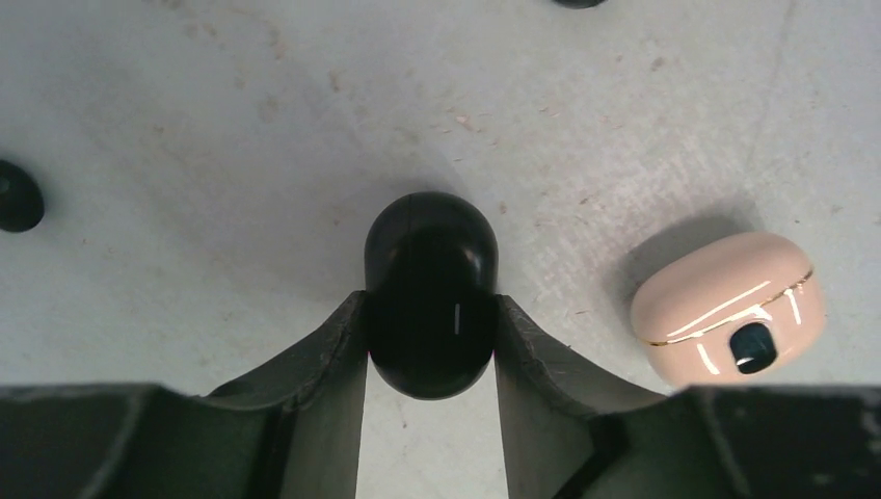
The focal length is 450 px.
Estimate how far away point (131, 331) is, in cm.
15.7
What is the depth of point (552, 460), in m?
0.08
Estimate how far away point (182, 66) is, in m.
0.13
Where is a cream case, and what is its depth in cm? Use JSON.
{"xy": [728, 301], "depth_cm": 12.8}
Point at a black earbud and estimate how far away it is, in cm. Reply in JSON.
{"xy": [431, 250], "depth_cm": 12.5}
